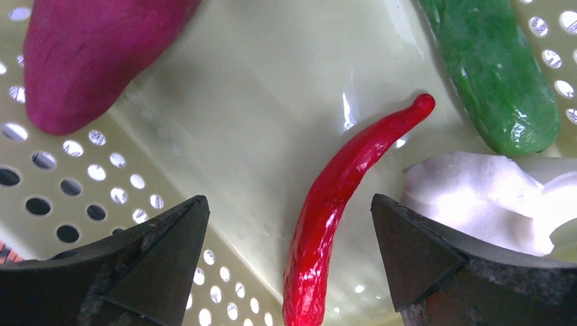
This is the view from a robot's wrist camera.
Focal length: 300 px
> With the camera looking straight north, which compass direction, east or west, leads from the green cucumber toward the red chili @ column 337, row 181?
west
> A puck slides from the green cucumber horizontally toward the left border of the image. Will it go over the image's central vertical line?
yes
